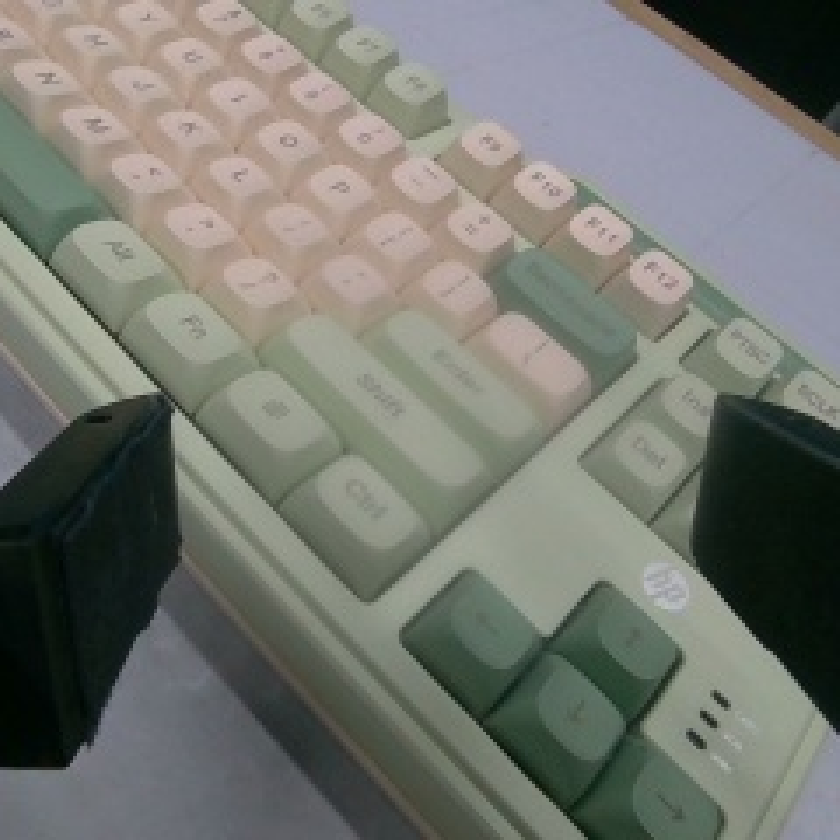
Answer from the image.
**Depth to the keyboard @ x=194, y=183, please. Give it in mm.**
~174 millimetres.

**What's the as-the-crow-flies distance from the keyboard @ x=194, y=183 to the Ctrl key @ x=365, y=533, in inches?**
~3.7 inches.

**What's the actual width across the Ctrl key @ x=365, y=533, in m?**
~0.022 metres.

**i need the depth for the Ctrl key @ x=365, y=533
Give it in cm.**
~12.9 centimetres.

